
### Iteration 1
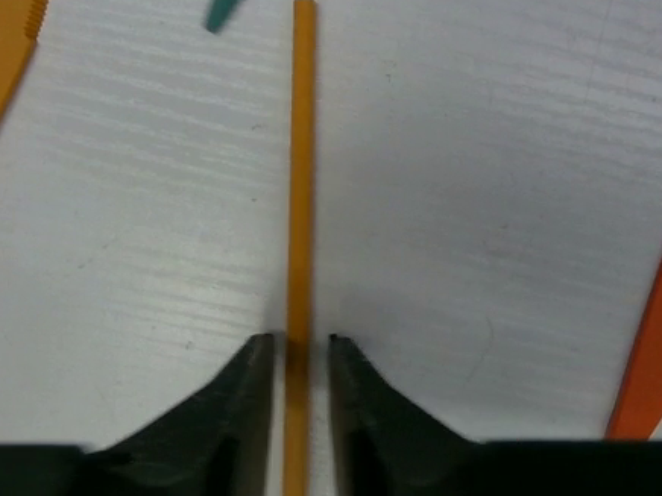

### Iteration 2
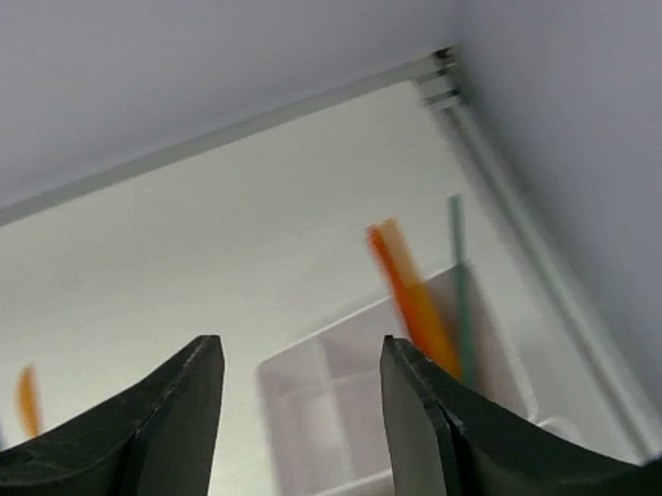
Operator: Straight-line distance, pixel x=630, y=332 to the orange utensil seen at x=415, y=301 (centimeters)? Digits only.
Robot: 21.1
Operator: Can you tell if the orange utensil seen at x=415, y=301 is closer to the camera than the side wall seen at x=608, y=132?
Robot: yes
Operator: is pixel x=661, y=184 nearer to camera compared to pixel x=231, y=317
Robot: yes
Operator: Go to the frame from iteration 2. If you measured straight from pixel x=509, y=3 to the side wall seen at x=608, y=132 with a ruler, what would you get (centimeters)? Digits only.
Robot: 14.6
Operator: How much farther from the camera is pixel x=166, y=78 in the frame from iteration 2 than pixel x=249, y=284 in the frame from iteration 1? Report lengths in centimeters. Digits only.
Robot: 39.2
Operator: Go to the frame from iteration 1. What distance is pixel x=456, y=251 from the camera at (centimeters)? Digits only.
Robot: 13.9
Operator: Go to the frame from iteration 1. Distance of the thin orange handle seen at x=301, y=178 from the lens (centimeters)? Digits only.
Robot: 13.6
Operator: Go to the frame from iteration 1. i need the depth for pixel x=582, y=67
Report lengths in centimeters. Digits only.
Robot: 12.5
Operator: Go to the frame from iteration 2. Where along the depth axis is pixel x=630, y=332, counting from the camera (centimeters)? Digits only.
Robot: 45.3
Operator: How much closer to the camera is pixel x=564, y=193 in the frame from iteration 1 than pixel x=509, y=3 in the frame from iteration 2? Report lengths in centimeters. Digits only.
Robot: 35.3
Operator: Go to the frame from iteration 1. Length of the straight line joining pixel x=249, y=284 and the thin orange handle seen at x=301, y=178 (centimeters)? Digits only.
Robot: 2.9
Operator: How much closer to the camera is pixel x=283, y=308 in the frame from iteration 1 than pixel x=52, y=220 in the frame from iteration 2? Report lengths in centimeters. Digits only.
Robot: 41.7
